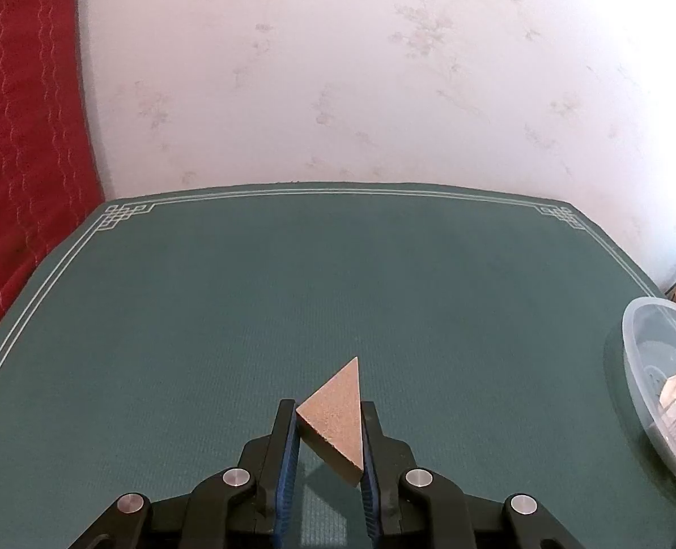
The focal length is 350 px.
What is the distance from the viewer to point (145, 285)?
284 mm

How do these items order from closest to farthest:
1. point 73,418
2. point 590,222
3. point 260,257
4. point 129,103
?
point 73,418
point 260,257
point 129,103
point 590,222

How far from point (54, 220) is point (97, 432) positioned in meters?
0.324

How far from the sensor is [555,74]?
405 millimetres

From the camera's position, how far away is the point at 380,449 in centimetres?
8.7

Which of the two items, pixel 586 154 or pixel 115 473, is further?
pixel 586 154

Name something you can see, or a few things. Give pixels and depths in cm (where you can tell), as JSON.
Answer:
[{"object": "green tabletop", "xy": [211, 299], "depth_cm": 27.0}, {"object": "clear plastic bowl", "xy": [664, 327]}, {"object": "brown triangular block", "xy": [336, 417], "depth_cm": 9.8}]

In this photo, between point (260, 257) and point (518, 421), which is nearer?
point (518, 421)

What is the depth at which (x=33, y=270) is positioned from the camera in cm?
29.5

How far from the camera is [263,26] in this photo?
0.384 meters

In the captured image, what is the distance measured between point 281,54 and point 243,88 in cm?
7.2

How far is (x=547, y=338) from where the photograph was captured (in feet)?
0.801

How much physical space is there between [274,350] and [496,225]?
32.0 cm

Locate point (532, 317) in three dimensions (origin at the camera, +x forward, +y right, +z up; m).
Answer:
(0.265, 0.168, -0.032)

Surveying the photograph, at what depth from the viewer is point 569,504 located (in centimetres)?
13.3

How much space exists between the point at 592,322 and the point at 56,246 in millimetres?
608

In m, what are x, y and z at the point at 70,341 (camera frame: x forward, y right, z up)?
(0.222, -0.220, -0.047)

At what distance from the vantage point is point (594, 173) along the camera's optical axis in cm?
48.7
